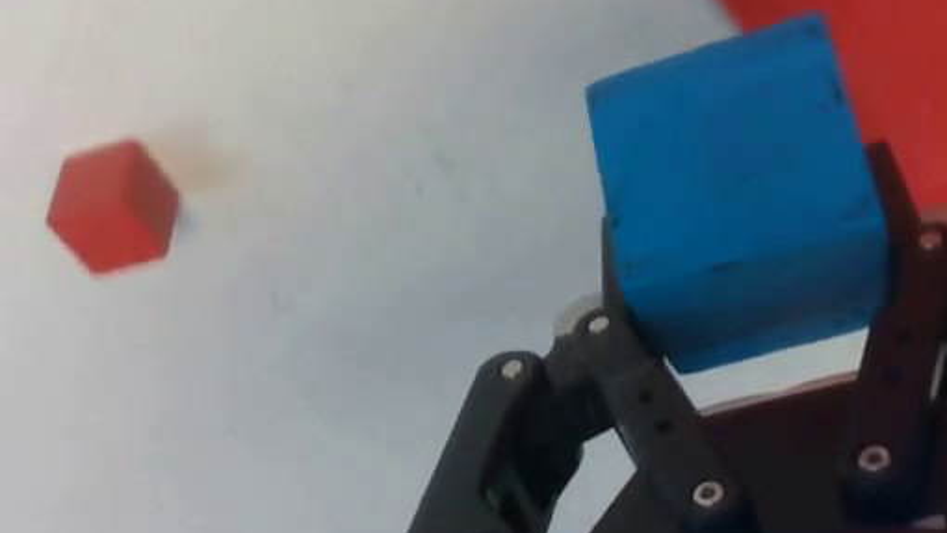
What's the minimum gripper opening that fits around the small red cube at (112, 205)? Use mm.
Looks like 43 millimeters.
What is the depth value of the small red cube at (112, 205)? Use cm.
Its depth is about 36.5 centimeters.
